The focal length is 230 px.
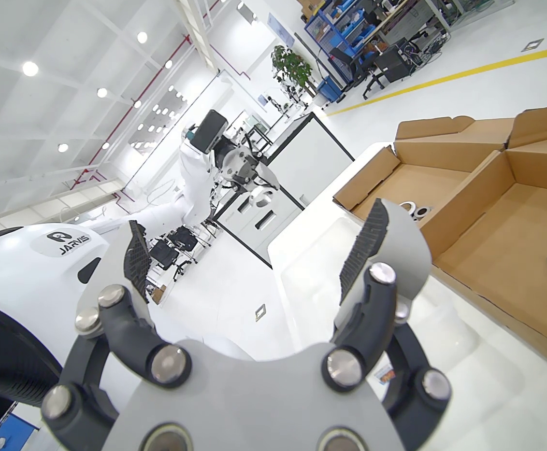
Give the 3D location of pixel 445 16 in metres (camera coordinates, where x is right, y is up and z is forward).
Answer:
(2.479, 2.965, 2.965)

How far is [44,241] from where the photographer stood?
345 mm

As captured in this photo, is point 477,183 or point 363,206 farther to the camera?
point 363,206

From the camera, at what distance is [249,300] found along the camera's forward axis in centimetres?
244.8

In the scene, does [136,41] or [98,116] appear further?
[98,116]

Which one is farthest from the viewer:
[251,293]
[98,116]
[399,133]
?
[98,116]

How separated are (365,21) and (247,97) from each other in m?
3.06

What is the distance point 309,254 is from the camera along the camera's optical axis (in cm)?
69.5

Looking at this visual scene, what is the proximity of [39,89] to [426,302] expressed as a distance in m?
4.99

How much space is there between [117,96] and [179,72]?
5.434 ft

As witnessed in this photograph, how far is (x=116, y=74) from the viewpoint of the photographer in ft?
13.18

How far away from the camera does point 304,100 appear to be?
15.970ft

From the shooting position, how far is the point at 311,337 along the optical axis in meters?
0.49

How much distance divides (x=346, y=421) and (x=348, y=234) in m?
0.59

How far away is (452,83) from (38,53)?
4.91 meters

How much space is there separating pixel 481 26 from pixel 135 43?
5253 millimetres

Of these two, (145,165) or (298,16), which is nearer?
(298,16)

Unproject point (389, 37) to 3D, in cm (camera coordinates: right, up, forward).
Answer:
(170.3, 274.6, 316.8)

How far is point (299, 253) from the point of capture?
757mm

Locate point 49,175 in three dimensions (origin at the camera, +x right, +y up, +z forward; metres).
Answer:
(-4.662, 1.024, 4.346)

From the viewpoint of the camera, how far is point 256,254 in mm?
1290

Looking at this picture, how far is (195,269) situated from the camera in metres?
4.49

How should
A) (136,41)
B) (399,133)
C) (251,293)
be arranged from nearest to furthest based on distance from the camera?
(399,133) → (251,293) → (136,41)
